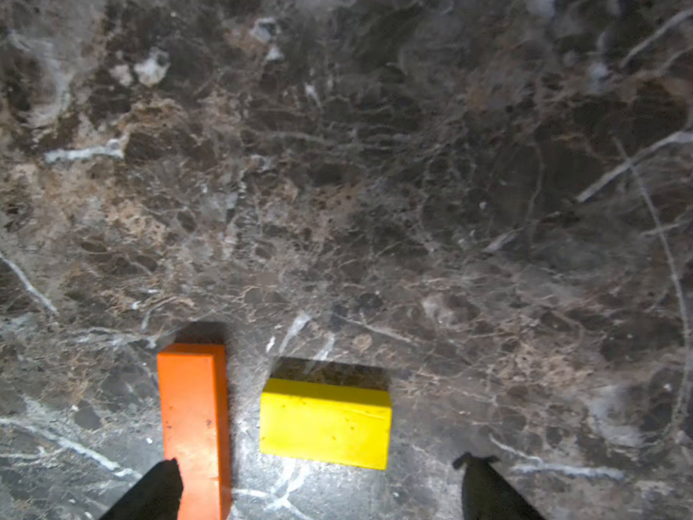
| L/R offset to the orange bar (cm; positive means right) | -6 |
